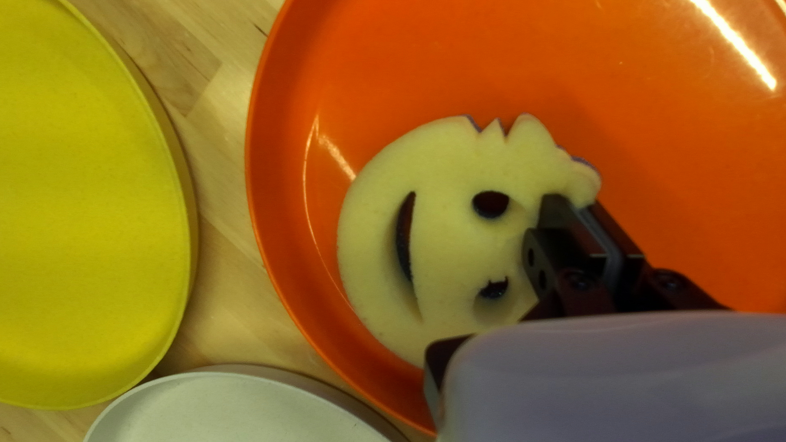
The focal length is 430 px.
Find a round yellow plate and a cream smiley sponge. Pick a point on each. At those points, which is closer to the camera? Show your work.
Round yellow plate: pixel (96, 197), depth ≈ 23.5 cm
Cream smiley sponge: pixel (440, 208), depth ≈ 16.4 cm
Compare the depths: 16.4 < 23.5
Closer: cream smiley sponge
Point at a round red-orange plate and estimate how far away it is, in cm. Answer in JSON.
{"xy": [648, 79], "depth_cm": 16.9}
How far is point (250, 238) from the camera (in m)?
0.228
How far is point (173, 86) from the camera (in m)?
0.212
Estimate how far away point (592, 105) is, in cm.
17.6
